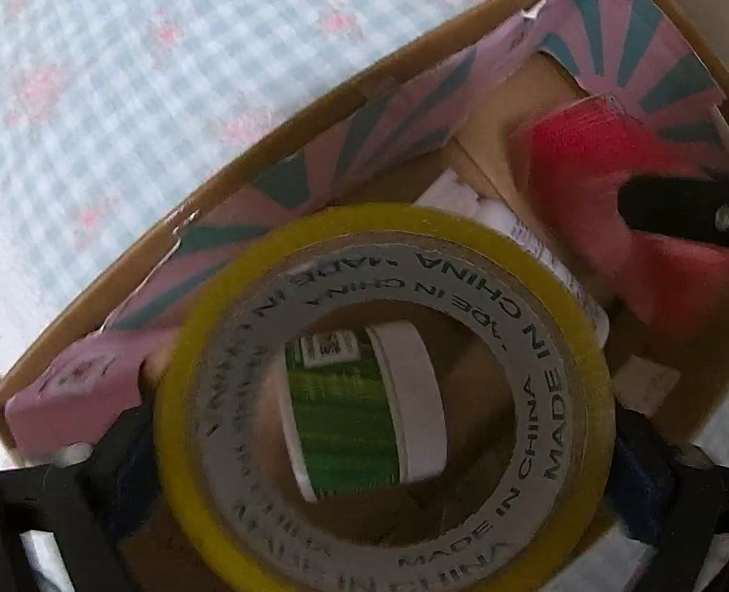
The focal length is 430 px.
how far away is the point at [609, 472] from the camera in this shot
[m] 0.078 m
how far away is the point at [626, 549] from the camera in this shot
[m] 0.214 m
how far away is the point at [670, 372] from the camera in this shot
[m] 0.142 m
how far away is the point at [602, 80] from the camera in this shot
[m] 0.177 m
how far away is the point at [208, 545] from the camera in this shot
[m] 0.073 m
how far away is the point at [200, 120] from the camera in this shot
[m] 0.194 m
